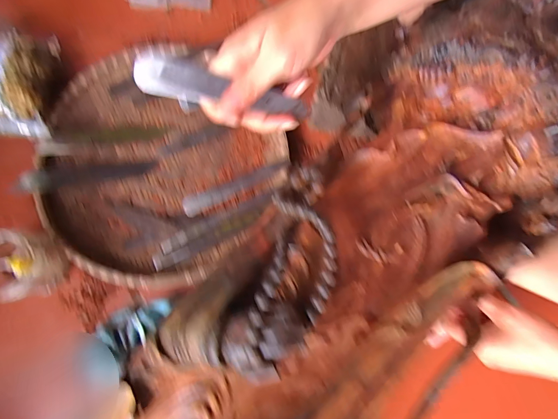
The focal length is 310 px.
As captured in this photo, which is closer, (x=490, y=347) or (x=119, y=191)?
(x=490, y=347)

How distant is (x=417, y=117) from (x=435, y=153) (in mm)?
45

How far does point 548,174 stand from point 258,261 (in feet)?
0.941

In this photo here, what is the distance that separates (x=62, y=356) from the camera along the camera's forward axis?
17.61 inches

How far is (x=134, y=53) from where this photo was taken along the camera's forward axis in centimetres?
47.2

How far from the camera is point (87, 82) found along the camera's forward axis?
1.549ft

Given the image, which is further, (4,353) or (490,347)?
(4,353)

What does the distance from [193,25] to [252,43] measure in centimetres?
34.3

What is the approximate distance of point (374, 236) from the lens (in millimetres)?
230

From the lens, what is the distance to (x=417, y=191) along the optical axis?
248 millimetres

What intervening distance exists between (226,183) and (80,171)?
0.670 feet

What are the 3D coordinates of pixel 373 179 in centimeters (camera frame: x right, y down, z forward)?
(7.9, -2.5, 26.1)

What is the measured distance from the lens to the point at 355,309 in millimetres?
208

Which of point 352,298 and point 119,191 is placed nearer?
point 352,298

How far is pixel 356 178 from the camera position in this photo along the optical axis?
0.266 meters

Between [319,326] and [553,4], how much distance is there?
351 millimetres

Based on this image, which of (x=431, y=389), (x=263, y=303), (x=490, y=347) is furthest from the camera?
(x=490, y=347)

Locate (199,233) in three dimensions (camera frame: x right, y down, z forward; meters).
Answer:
(-0.106, 0.031, 0.419)

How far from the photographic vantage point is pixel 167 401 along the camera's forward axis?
0.202 meters

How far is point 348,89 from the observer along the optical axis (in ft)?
1.377

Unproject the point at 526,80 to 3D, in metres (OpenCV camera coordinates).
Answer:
(0.202, -0.105, 0.256)

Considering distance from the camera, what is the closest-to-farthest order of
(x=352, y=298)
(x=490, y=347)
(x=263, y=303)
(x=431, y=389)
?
(x=263, y=303), (x=352, y=298), (x=431, y=389), (x=490, y=347)

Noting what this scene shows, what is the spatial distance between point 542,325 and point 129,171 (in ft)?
1.711
